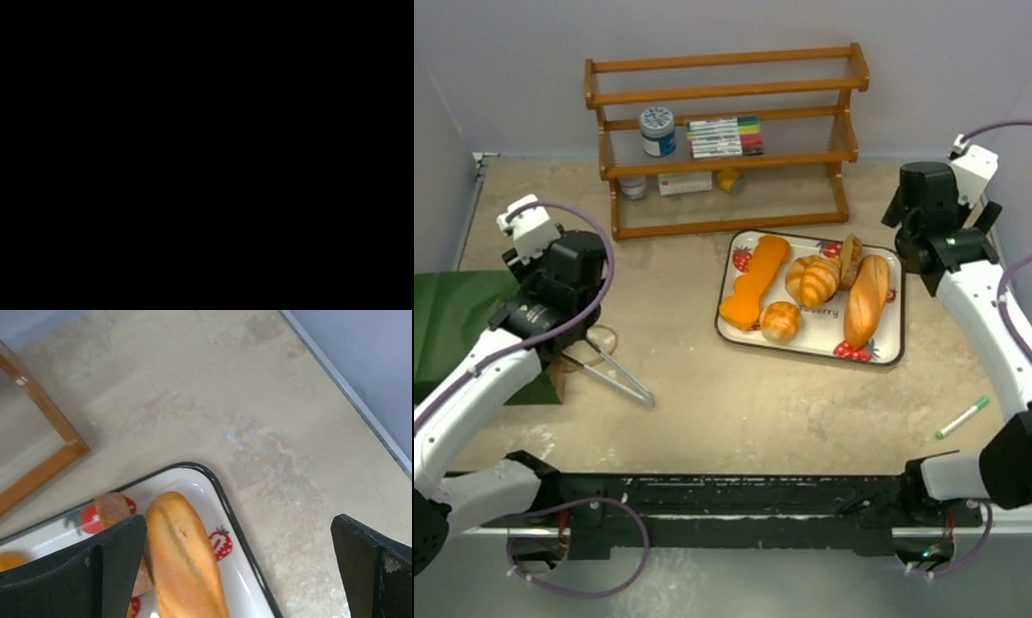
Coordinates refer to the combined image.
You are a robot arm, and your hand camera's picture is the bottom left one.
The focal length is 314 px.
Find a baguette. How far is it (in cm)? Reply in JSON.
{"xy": [186, 578], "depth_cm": 29.7}
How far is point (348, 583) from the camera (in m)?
0.130
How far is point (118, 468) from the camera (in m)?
0.372
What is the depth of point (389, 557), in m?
0.094
